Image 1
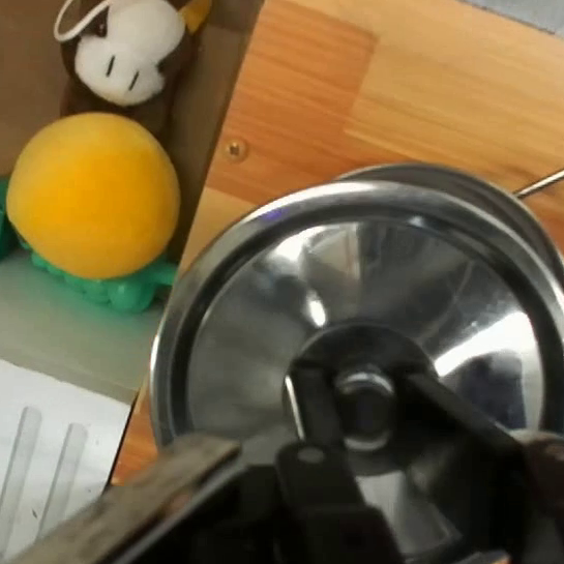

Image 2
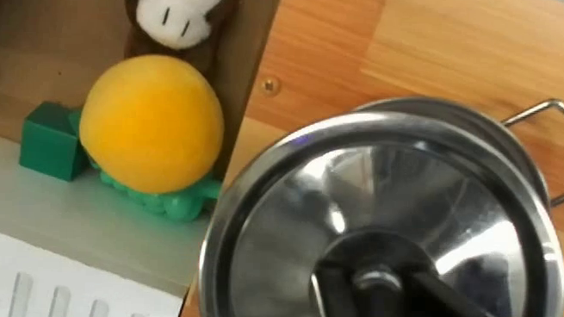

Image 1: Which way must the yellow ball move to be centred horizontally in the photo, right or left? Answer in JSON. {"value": "right"}
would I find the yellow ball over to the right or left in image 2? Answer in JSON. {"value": "left"}
